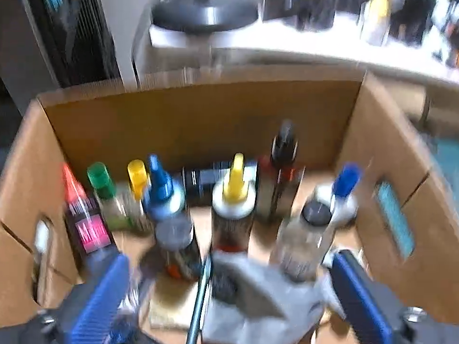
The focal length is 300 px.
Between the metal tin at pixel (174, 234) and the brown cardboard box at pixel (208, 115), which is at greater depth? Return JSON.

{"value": "brown cardboard box"}

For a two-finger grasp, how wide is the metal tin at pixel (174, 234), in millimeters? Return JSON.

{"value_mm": 32}

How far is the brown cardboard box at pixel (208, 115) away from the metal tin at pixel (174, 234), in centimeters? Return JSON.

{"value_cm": 13.0}

